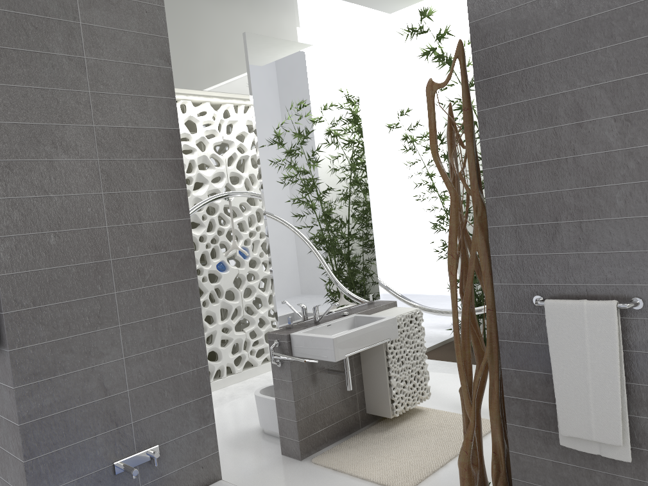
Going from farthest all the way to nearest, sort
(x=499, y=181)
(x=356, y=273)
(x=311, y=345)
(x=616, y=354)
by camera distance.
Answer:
(x=356, y=273) → (x=311, y=345) → (x=499, y=181) → (x=616, y=354)

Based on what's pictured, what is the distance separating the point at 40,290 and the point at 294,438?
7.22 feet

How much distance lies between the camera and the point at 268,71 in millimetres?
3862

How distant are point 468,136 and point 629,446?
152 centimetres

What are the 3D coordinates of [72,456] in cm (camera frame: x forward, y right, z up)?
(213, -94, -80)

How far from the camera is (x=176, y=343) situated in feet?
8.08

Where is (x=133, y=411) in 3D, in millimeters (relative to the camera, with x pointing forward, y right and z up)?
(2308, -774, -686)

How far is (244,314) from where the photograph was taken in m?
6.43

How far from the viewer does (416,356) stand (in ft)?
14.0

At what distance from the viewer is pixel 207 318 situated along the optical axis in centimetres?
674

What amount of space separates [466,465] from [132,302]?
185cm

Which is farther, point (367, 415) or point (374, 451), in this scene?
point (367, 415)

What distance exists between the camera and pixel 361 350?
3643mm

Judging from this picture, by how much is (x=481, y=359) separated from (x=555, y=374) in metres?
0.64

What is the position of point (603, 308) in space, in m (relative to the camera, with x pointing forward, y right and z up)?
(2.24, 1.10, -0.26)

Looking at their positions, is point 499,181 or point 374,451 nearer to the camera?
point 499,181

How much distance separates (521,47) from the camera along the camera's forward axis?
2436mm

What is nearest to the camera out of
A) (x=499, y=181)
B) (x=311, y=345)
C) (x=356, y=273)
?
(x=499, y=181)

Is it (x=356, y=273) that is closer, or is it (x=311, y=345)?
(x=311, y=345)

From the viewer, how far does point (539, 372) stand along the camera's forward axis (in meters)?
2.54

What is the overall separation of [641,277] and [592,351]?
350 mm

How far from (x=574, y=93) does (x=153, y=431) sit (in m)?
2.22

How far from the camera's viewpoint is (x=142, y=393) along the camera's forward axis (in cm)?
234
